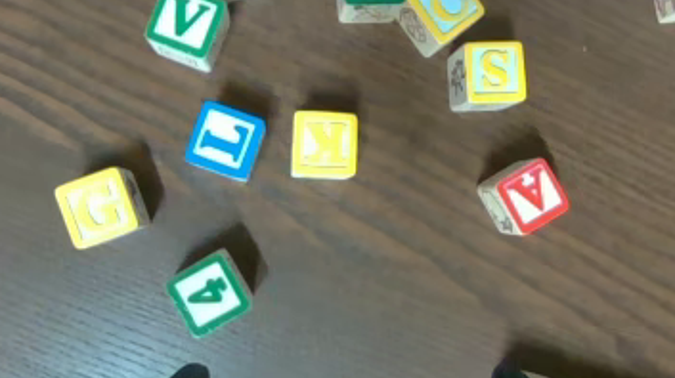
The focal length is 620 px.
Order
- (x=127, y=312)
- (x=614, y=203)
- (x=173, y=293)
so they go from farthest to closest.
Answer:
(x=614, y=203), (x=127, y=312), (x=173, y=293)

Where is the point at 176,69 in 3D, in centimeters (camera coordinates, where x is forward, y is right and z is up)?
(31.8, -8.2, 6.1)

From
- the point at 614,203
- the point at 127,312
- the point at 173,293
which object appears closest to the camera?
the point at 173,293

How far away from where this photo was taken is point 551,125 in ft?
1.106

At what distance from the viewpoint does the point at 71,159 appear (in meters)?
0.311

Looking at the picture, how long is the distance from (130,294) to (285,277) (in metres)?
0.078

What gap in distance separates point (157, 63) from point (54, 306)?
132mm

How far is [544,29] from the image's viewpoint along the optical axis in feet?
1.110

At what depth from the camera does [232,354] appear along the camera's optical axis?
12.45 inches

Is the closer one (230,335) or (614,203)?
(230,335)

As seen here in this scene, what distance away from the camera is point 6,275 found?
30.6cm

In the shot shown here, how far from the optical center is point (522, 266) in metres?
0.333

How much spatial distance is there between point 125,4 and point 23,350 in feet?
0.590

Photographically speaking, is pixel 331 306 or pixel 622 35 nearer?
pixel 331 306

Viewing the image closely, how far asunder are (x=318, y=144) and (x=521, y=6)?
0.465ft

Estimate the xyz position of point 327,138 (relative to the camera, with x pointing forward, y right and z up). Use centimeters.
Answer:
(29.4, -0.4, 2.4)

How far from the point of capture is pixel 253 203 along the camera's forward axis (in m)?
0.319

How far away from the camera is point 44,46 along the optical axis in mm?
311

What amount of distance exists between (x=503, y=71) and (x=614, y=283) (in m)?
0.134

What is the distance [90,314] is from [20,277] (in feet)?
0.127

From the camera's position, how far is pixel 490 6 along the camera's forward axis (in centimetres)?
33.6

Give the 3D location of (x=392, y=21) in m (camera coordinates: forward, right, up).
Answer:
(0.329, 0.029, 0.089)
